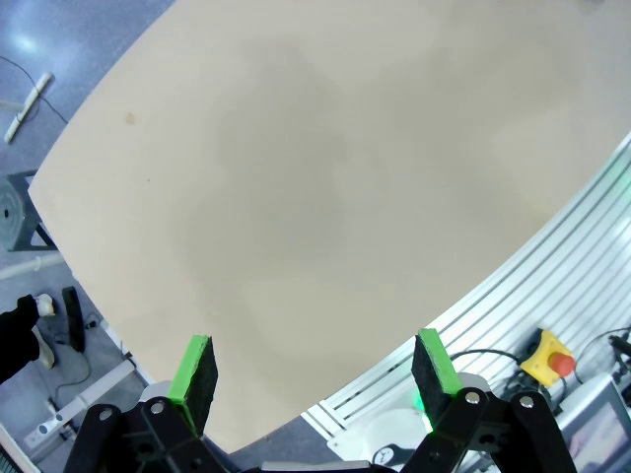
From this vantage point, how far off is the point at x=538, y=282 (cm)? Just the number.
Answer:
55
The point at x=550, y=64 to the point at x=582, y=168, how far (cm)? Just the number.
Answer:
15
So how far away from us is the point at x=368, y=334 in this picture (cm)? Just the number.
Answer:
46
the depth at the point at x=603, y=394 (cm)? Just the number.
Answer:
50
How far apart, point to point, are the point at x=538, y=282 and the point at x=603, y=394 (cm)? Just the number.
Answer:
30
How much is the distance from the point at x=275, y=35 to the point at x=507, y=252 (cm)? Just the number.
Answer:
42
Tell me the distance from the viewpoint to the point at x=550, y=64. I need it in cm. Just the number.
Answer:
38
